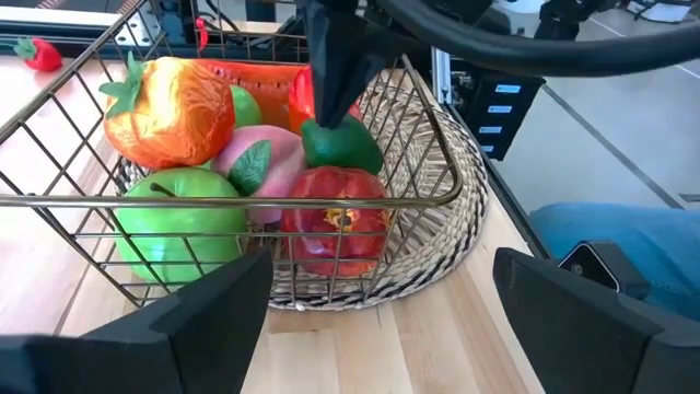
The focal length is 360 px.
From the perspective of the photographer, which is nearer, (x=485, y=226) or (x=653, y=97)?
(x=485, y=226)

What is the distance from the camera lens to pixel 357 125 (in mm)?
259

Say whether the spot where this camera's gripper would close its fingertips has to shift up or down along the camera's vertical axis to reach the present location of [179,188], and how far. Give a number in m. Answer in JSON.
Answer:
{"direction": "up", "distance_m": 0.026}

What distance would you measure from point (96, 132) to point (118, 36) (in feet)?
0.65

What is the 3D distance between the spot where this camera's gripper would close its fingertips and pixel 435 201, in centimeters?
6.3

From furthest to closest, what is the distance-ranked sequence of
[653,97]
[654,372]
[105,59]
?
[653,97] > [105,59] > [654,372]

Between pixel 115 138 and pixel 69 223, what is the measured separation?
12.2 centimetres

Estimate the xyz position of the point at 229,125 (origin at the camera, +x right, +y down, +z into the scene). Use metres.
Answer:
(-0.083, -0.050, 0.238)

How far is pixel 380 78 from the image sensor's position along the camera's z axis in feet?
1.66

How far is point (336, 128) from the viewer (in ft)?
0.77

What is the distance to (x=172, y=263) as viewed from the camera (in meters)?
0.20

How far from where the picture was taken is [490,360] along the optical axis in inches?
9.46

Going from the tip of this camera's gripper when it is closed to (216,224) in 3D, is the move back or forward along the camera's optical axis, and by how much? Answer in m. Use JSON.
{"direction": "forward", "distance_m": 0.104}

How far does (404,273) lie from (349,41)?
172 mm

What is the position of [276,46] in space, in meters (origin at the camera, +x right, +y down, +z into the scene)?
(-0.114, -0.228, 0.523)

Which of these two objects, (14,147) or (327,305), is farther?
(14,147)

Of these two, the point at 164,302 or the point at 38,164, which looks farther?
the point at 38,164

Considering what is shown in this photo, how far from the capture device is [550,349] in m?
0.08

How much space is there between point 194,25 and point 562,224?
0.62 metres

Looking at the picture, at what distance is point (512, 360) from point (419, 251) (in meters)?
0.10

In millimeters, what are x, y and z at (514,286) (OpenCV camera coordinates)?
(43, 23, 95)

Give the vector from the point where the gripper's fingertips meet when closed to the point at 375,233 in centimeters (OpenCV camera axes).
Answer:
(0.2, -0.1, 8.4)

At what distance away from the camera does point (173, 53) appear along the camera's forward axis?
0.49 metres

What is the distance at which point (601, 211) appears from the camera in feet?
1.85

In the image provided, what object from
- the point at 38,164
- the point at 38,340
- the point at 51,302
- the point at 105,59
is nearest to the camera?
the point at 38,340

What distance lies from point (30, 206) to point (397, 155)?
0.31 meters

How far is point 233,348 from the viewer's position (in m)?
0.08
